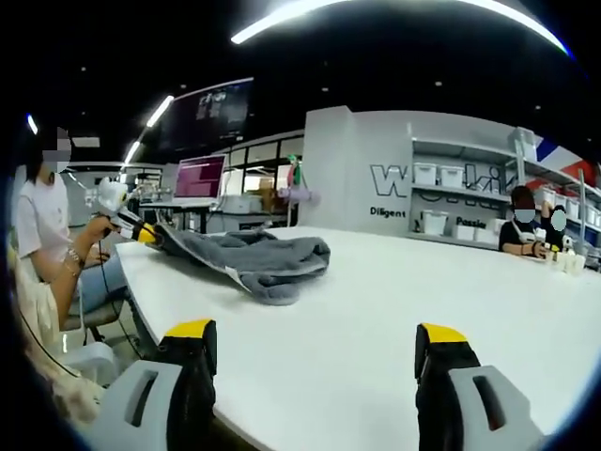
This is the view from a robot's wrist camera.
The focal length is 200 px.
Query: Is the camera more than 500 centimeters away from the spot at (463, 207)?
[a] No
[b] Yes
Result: a
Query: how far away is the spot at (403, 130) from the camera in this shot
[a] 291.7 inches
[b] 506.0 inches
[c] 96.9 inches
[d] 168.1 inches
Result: c
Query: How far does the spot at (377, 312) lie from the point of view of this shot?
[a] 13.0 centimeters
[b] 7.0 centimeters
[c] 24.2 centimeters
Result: c
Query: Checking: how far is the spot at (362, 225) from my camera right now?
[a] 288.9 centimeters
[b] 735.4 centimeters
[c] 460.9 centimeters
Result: a
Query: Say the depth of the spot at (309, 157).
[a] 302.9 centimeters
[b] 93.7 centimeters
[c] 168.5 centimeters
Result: a
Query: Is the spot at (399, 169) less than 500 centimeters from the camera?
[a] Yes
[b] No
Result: a
